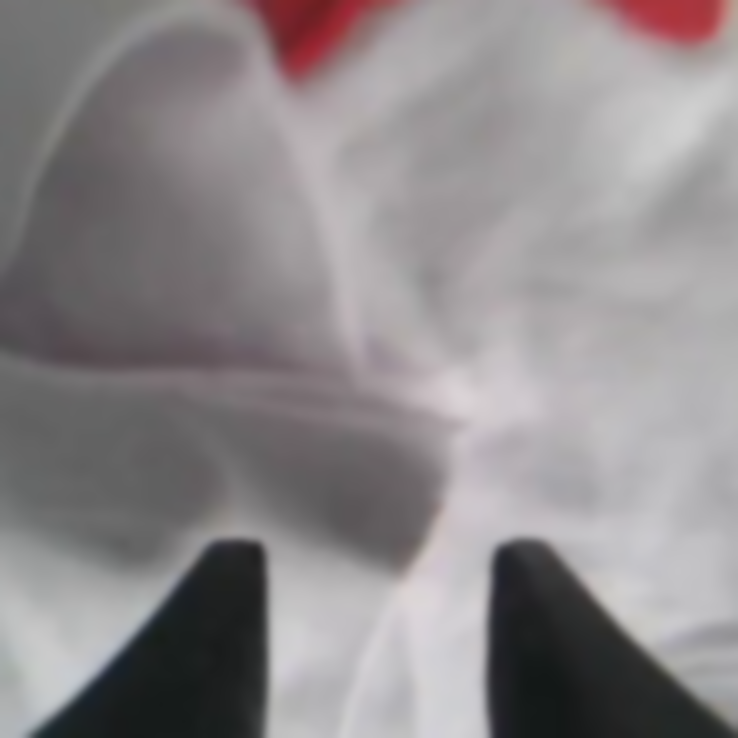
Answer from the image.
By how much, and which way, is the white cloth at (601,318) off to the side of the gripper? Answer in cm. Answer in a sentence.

I need to move sideways to line up with the white cloth at (601,318), and the move is 2.4 cm right.

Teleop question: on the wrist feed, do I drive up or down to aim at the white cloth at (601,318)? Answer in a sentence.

In my own camera frame, to point at the white cloth at (601,318) I have to go up.

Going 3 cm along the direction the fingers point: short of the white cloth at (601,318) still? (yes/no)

no

